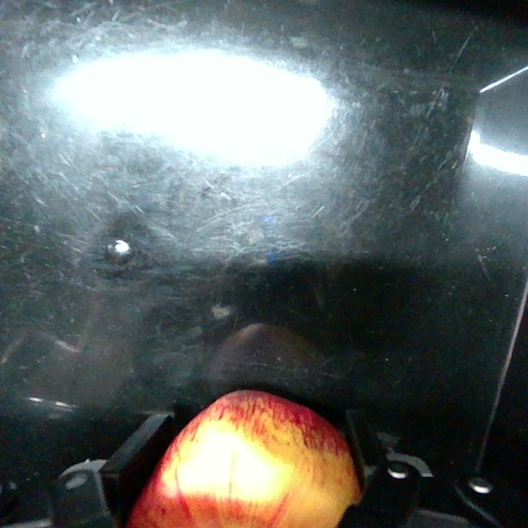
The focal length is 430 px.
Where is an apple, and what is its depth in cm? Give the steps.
Pixel: (257, 462)
Edge pixels: (162, 459), (351, 459)
Size in pixels = 351 - 162 = 189 px
Physical size ≈ 5.7 cm
Depth = focal length · physical size / size in pixels = 430 · 5.7 / 189 = 13.0 cm
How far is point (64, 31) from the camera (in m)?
0.136
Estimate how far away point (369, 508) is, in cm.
9.0
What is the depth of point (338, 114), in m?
0.141
